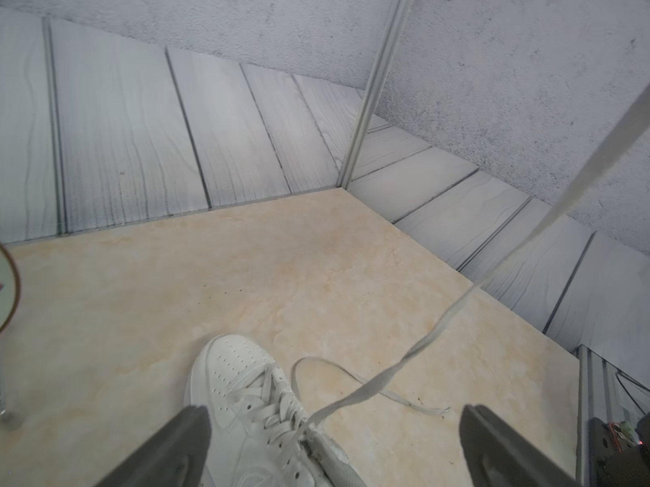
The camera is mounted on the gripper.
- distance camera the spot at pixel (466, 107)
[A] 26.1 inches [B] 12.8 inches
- [A] 26.1 inches
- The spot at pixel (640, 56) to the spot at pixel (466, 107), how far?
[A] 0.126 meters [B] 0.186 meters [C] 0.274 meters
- [C] 0.274 meters
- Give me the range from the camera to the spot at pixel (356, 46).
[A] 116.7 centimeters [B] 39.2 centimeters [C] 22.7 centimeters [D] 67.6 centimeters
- [D] 67.6 centimeters
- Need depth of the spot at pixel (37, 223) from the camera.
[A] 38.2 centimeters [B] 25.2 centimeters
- [A] 38.2 centimeters
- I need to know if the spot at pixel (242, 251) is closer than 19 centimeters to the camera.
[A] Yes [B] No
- [B] No
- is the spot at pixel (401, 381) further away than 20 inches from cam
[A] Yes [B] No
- [B] No
